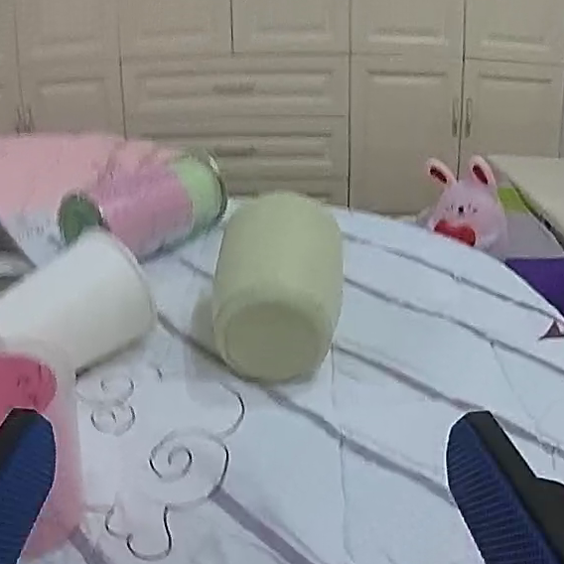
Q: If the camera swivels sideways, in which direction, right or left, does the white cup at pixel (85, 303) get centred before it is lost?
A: Left.
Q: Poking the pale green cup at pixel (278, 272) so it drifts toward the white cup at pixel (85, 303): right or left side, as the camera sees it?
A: Right.
